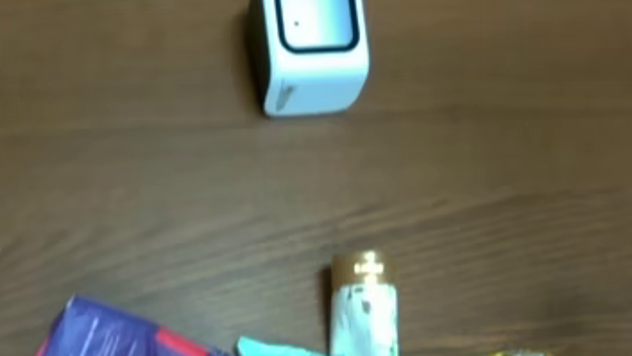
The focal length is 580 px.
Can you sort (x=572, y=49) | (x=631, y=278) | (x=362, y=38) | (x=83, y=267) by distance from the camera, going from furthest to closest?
(x=572, y=49) → (x=631, y=278) → (x=362, y=38) → (x=83, y=267)

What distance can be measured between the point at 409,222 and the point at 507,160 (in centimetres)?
13.3

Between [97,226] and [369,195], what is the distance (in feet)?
0.780

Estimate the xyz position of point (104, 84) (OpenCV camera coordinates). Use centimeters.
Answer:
(-18.6, -8.2, 49.8)

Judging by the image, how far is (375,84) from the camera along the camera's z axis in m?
0.588

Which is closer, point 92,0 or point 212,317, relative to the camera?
point 212,317

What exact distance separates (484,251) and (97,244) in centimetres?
33.8

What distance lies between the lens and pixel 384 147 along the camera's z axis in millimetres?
559

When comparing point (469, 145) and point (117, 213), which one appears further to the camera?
point (469, 145)

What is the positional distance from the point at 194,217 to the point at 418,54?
0.294m

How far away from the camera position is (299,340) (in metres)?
0.455

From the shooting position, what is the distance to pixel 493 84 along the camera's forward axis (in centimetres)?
63.3

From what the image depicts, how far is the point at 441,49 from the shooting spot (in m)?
0.633

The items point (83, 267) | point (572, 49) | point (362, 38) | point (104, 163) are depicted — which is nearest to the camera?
point (83, 267)

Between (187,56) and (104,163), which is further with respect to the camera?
(187,56)

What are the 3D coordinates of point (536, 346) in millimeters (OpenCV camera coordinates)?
(187, 146, 519)

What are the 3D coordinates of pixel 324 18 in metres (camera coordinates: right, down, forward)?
(0.005, -0.133, 0.505)

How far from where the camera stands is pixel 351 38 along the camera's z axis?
1.680ft

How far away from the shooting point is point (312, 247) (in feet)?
1.616

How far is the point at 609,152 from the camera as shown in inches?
25.22

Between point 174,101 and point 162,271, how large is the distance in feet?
0.516

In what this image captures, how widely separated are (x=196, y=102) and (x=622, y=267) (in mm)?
426

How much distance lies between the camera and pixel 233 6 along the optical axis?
0.577 m
